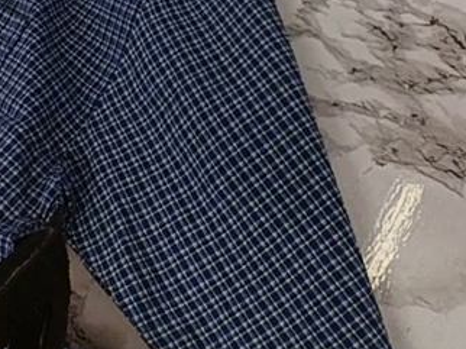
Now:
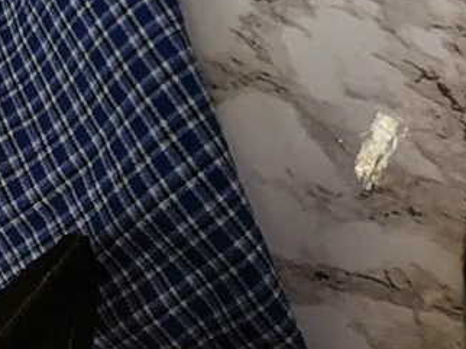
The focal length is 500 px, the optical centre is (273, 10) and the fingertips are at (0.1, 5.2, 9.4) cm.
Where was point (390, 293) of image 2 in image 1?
[364, 111]
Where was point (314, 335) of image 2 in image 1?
[333, 130]
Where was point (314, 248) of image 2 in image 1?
[332, 93]
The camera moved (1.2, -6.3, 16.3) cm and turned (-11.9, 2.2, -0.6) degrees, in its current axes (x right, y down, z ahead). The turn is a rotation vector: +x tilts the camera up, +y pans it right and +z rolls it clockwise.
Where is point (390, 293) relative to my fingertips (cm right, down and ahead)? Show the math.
Same point in image 1: (364, 111)
Lens distortion: too large to triangulate
Depth by eye ≈ 9.5 cm
Right of the camera ≈ 2.5 cm
Down from the camera ≈ 6.2 cm
Offset = (right, down, depth) - fingertips = (2.5, 6.2, 9.5) - (0.1, 5.2, 9.4) = (2.4, 1.0, 0.1) cm
Between the fingers? maybe
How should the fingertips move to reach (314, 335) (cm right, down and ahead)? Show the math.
Same point in image 1: (333, 130)
Lens distortion: too large to triangulate
Depth by eye ≈ 9.3 cm
Right of the camera ≈ 0.9 cm
Down from the camera ≈ 7.1 cm
Offset = (right, down, depth) - fingertips = (0.9, 7.1, 9.3) - (0.1, 5.2, 9.4) = (0.8, 1.9, -0.1) cm
Between the fingers? maybe
